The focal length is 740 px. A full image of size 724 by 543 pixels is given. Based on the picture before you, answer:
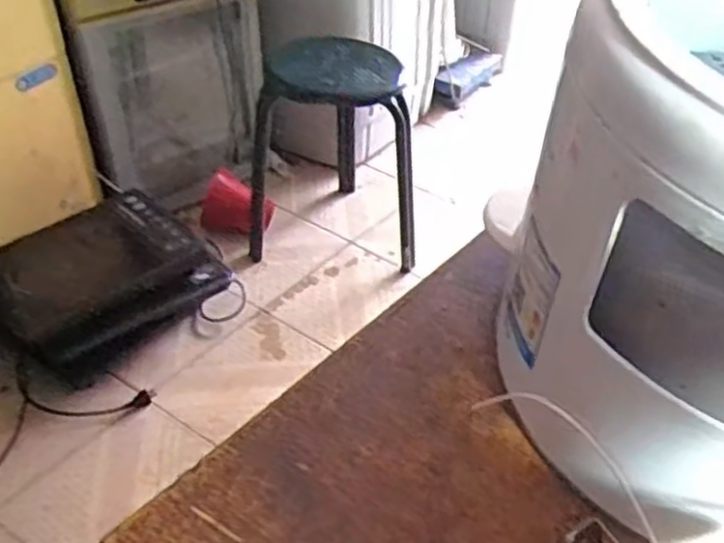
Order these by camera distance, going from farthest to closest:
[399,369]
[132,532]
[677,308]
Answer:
[399,369]
[132,532]
[677,308]

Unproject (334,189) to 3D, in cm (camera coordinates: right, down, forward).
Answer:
(-5.9, -19.2, 177.1)

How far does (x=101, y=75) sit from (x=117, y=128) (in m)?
0.128

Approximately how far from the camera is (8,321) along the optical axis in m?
1.226

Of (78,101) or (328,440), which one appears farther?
(78,101)

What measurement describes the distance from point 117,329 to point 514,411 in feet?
3.311

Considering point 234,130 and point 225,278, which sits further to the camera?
point 234,130

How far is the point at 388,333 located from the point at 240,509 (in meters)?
0.129

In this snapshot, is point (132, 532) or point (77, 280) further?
point (77, 280)

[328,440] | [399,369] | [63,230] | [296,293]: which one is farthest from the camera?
[296,293]

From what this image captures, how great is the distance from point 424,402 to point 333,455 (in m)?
0.058

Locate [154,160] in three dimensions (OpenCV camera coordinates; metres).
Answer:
(-0.420, -0.227, 1.588)

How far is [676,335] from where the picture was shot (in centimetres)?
28.0

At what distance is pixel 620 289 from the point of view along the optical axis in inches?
11.24

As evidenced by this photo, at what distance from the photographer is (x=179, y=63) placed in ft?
4.921

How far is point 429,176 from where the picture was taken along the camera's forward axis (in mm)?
2133

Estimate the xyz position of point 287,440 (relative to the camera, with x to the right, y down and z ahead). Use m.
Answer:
(-0.035, 0.081, 0.361)

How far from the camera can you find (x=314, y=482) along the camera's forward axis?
34.5 cm

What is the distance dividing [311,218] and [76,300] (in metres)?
0.585

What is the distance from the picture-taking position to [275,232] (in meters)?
1.615

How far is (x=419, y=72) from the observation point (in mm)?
1974

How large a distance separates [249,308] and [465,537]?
1.192 meters

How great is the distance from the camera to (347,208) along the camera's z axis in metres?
1.747
